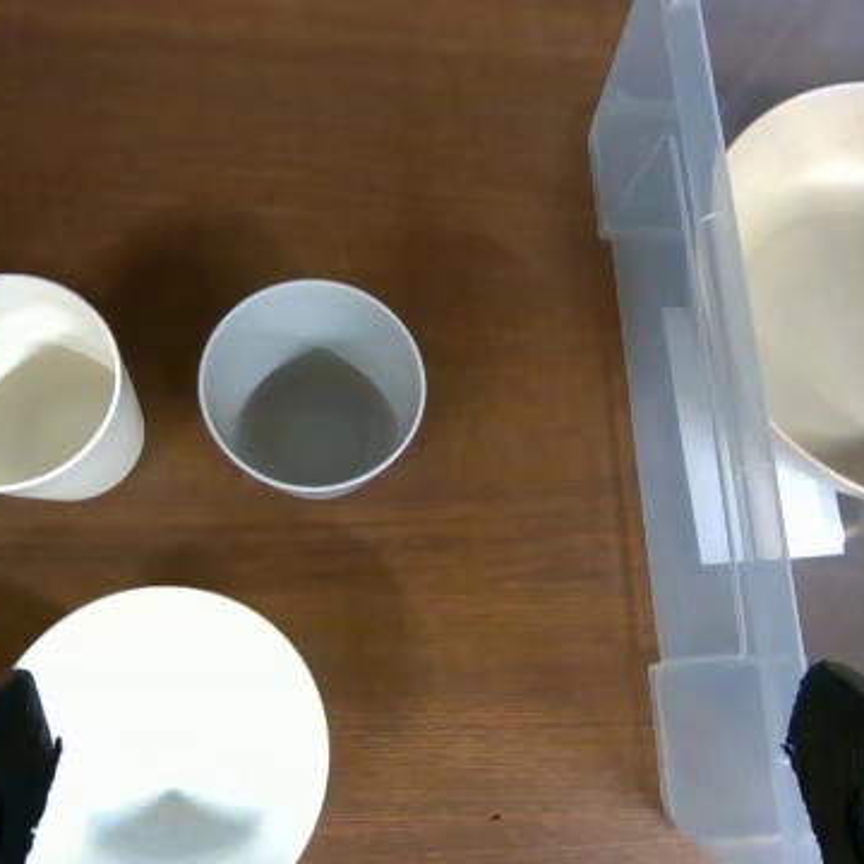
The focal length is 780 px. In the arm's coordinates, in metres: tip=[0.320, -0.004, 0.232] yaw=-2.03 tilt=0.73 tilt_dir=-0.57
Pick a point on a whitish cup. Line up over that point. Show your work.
Whitish cup: pixel (8, 406)
Where the gripper would land: (370, 666)
Gap right in the image ~ -0.154 m
Gap up in the image ~ 0.102 m
Image right, in the arm's axes = (cos(yaw), sin(yaw)) = (cos(-2.03), sin(-2.03)) = (-0.443, -0.896)
Image up, in the arm's axes = (-sin(yaw), cos(yaw)) = (0.896, -0.443)
Move = gap right * image right + gap up * image up = -0.154 * (-0.443, -0.896) + 0.102 * (0.896, -0.443) = (0.160, 0.093) m
New position = tip + move = (0.320, -0.004) + (0.160, 0.093) = (0.480, 0.089) m
Length of the move = sqrt(0.160**2 + 0.093**2) = 0.185 m
Lined up before the move (within 0.02 m)? 0.185 >= 0.02, so no
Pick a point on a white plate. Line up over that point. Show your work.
White plate: pixel (183, 709)
Where the gripper would land: (370, 666)
Gap right in the image ~ -0.074 m
Gap up in the image ~ -0.017 m
Image right, in the arm's axes = (cos(yaw), sin(yaw)) = (cos(-2.03), sin(-2.03)) = (-0.443, -0.896)
Image up, in the arm's axes = (-sin(yaw), cos(yaw)) = (0.896, -0.443)
Move = gap right * image right + gap up * image up = -0.074 * (-0.443, -0.896) + (-0.017) * (0.896, -0.443) = (0.018, 0.074) m
New position = tip + move = (0.320, -0.004) + (0.018, 0.074) = (0.338, 0.070) m
Length of the move = sqrt(0.018**2 + 0.074**2) = 0.076 m
Lined up before the move (within 0.02 m)? 0.076 >= 0.02, so no
